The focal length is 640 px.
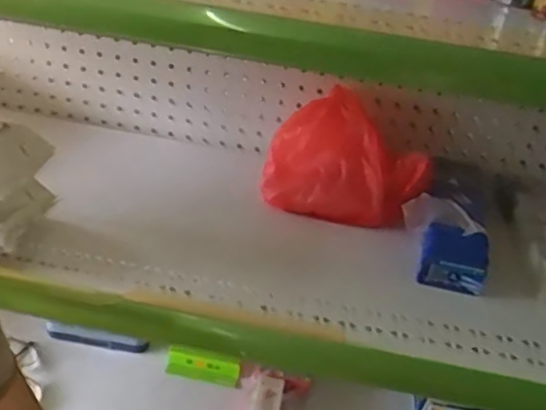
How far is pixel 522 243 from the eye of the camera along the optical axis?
0.72 m

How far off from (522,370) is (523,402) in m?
0.04

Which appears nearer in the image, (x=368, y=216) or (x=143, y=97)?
(x=368, y=216)

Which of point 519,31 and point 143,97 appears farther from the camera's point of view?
point 143,97

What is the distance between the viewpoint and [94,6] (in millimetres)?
467

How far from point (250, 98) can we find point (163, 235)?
29.0cm

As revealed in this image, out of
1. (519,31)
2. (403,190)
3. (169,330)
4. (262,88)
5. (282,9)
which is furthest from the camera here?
(262,88)

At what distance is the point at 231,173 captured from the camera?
0.92 metres

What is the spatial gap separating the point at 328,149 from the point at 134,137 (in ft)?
1.02

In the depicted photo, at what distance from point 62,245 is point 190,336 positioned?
0.566 feet

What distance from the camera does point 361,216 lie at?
754mm

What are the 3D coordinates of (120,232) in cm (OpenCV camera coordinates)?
(-16.6, 3.0, 68.9)

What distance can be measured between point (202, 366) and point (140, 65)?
0.44 metres

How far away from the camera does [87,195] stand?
0.96 metres

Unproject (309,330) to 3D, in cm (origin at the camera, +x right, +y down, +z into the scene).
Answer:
(3.4, 11.8, 59.6)

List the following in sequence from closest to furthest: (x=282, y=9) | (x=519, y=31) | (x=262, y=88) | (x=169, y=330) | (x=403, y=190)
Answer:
1. (x=282, y=9)
2. (x=519, y=31)
3. (x=169, y=330)
4. (x=403, y=190)
5. (x=262, y=88)

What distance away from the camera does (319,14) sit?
457mm

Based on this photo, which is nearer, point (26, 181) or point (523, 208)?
point (26, 181)

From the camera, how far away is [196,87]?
0.85 metres

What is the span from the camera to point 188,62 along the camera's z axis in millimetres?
838

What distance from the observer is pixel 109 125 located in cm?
92.3

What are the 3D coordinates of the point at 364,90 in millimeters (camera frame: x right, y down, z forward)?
(119, -150, 832)

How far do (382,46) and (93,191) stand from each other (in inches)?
25.49
